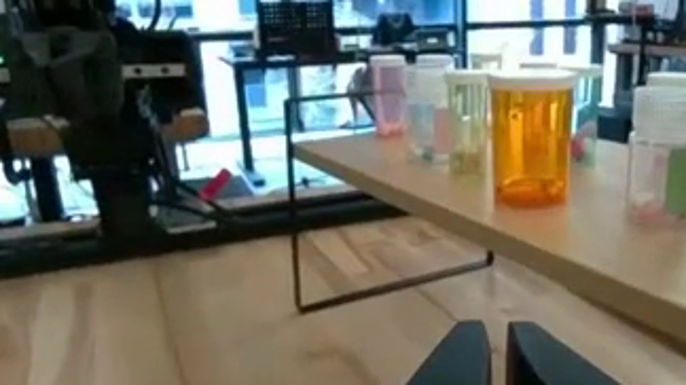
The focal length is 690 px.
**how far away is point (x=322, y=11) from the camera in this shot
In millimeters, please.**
approximately 4230 millimeters

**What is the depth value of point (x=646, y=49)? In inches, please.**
approximately 137.9 inches

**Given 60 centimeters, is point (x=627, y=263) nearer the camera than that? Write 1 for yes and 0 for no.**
1

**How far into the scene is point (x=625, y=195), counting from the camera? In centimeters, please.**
approximately 36.0 centimeters

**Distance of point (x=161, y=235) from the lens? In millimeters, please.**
approximately 751 millimeters

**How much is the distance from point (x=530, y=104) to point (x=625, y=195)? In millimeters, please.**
approximately 76 millimeters

